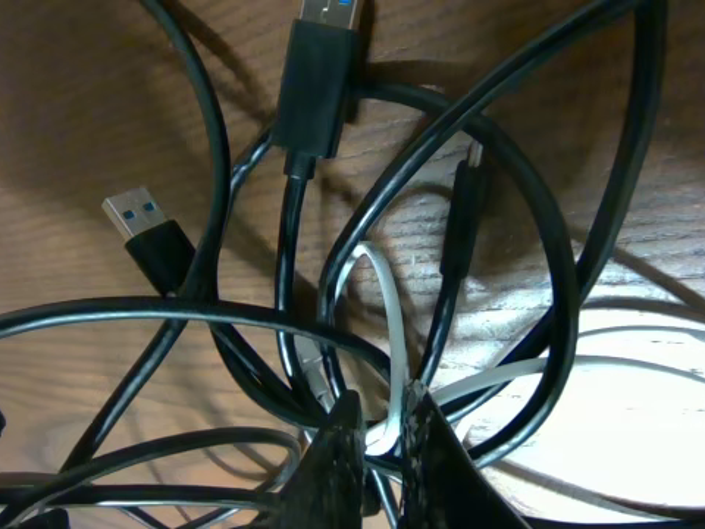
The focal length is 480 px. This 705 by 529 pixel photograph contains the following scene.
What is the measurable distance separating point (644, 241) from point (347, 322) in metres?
0.078

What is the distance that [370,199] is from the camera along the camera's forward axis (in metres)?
0.104

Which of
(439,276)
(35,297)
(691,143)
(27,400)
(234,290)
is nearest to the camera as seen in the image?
(691,143)

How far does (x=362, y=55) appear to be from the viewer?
0.106 metres

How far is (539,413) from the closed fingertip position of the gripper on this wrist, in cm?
3.4

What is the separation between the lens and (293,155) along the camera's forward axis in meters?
0.109

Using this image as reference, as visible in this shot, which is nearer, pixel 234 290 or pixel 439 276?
pixel 439 276

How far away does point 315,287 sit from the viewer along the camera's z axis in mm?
140

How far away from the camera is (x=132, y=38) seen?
5.28 inches

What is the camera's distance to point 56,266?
7.64 inches

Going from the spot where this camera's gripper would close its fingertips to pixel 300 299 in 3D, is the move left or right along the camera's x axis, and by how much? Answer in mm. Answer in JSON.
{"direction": "left", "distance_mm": 19}

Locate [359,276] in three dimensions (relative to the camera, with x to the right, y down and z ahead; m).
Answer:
(0.002, 0.003, 0.131)

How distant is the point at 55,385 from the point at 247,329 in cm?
13.8

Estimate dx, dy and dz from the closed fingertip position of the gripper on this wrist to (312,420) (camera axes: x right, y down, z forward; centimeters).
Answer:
(-1.4, 0.6, 2.8)

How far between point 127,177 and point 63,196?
36 mm

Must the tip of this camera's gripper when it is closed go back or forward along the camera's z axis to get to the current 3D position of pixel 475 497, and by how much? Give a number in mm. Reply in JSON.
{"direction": "back", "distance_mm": 41}

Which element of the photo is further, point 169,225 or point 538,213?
point 169,225

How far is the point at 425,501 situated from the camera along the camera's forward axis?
0.061 meters

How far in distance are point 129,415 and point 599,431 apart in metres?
0.190

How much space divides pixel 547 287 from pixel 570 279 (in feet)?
0.079

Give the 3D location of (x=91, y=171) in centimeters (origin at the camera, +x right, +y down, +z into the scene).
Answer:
(-8.8, -3.1, 16.3)

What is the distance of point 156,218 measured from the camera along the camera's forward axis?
0.412 ft

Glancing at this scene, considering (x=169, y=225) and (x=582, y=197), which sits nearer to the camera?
(x=582, y=197)

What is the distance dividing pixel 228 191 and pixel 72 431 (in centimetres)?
20.0

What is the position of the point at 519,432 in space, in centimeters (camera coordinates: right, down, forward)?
(3.4, 3.4, 9.6)

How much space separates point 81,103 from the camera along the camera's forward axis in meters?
0.153

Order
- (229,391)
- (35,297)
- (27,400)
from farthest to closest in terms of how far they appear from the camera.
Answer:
(27,400) > (35,297) > (229,391)
